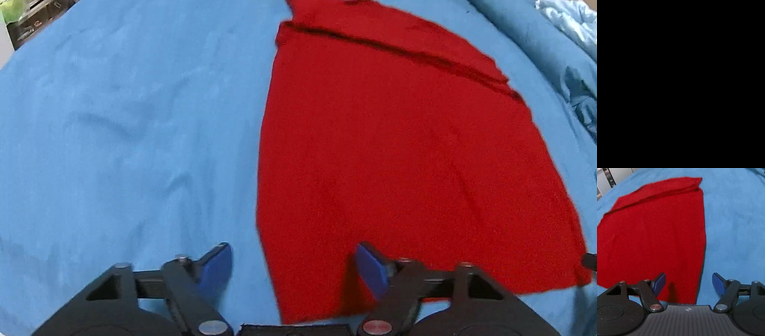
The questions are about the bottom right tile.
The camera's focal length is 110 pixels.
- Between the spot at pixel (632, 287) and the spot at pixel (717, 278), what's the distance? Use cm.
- ~8.5 centimeters.
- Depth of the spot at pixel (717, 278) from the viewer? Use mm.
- ~113 millimeters.
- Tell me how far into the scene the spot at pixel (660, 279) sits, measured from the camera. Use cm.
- ~11.4 centimeters.
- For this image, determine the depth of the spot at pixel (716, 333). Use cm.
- ~3.9 centimeters.
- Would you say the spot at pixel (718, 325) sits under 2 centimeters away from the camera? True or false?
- False.
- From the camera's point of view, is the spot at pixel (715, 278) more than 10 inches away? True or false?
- False.
